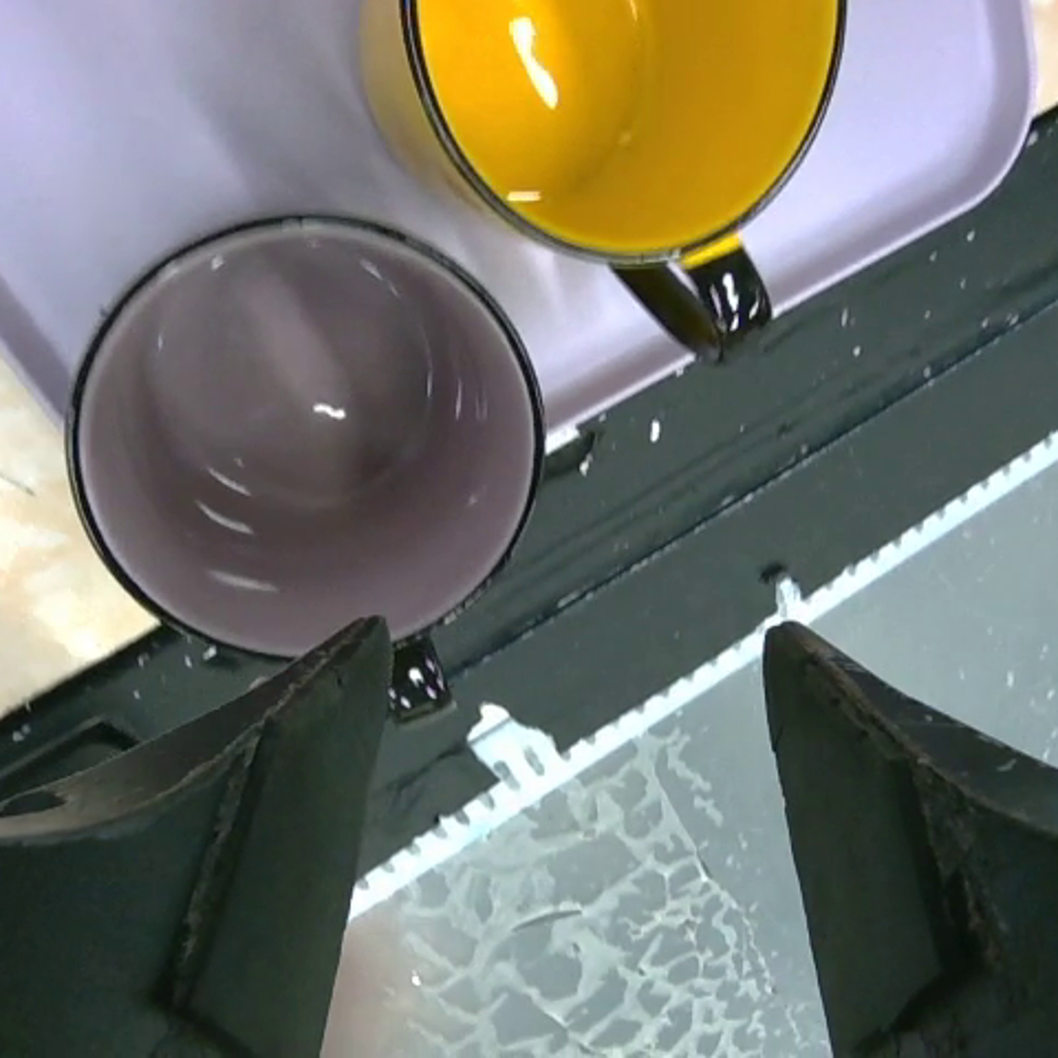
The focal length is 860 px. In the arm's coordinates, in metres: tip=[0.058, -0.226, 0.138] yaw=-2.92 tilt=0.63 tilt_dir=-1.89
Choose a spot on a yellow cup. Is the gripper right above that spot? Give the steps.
Yellow cup: pixel (622, 131)
Where the gripper would land: (513, 559)
Offset right in the image ≈ 0.055 m
Offset up in the image ≈ 0.092 m
Image right, in the arm's axes = (cos(yaw), sin(yaw)) = (cos(-2.92), sin(-2.92)) = (-0.976, -0.220)
Image up, in the arm's axes = (-sin(yaw), cos(yaw)) = (0.220, -0.976)
Move = offset right * image right + offset up * image up = 0.055 * (-0.976, -0.220) + 0.092 * (0.220, -0.976) = (-0.033, -0.102) m
New position = tip + move = (0.058, -0.226) + (-0.033, -0.102) = (0.025, -0.328) m
Distance to move = sqrt((-0.033)^2 + (-0.102)^2) = 0.107 m
Lined up (within 0.02 m)? 0.107 >= 0.02, so no
